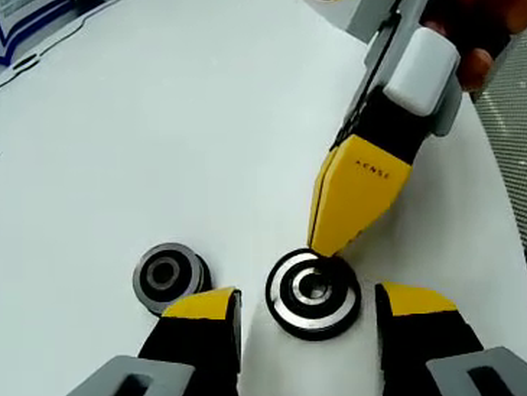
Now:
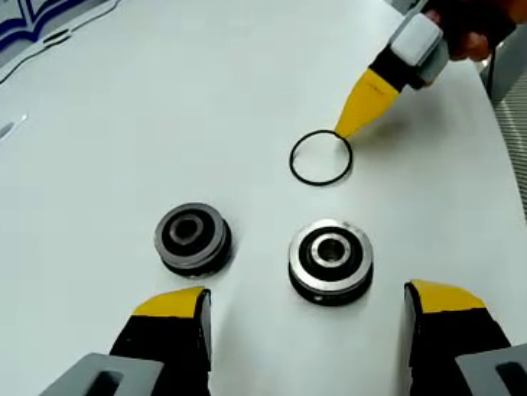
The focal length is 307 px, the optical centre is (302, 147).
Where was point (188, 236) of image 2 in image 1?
[165, 281]
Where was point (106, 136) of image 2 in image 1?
[77, 171]
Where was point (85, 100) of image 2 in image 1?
[56, 132]
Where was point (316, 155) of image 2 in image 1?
[293, 176]
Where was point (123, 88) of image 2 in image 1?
[92, 117]
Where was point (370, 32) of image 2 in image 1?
[340, 33]
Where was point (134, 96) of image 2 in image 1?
[103, 124]
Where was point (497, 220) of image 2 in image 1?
[487, 229]
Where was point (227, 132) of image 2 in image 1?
[197, 158]
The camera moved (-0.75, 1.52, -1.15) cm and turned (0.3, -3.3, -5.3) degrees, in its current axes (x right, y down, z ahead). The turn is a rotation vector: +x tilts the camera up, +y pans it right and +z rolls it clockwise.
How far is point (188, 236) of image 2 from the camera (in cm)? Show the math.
Same point in image 1: (165, 281)
Lens distortion: too large to triangulate
Depth ≈ 15.0 cm
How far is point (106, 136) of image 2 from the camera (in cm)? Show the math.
Same point in image 1: (77, 171)
Lens distortion: too large to triangulate
Depth ≈ 25.2 cm
